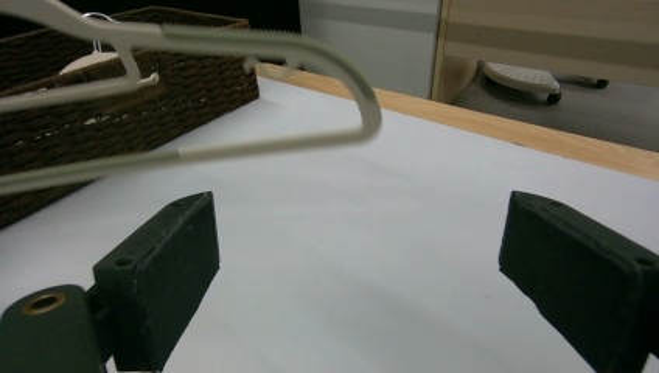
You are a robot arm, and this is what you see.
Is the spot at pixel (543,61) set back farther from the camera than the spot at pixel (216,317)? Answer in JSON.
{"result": true}

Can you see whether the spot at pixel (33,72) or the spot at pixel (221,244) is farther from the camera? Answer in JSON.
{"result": "spot at pixel (33,72)"}

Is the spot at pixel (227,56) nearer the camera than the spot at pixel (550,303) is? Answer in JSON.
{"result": false}

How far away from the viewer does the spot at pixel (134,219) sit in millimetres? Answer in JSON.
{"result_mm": 346}

